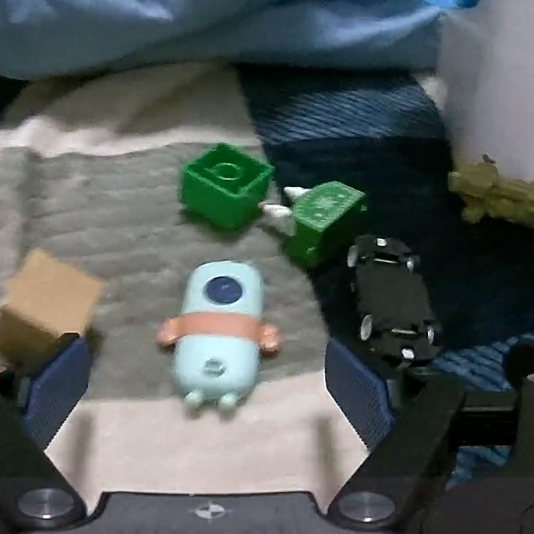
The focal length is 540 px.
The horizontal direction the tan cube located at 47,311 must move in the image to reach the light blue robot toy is right.
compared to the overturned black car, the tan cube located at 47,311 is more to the left in this shot.
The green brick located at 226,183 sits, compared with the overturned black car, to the left in the photo.
